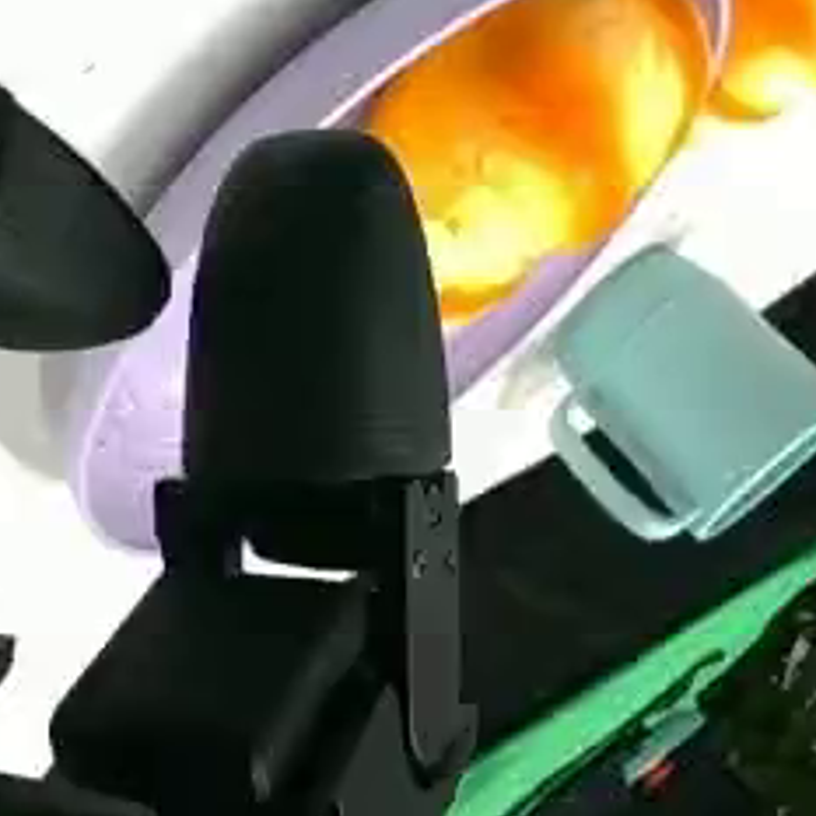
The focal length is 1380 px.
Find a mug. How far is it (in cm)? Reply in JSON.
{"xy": [698, 390], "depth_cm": 50.3}
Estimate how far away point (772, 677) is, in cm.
382.7
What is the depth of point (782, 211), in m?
0.61
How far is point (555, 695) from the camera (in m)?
0.95
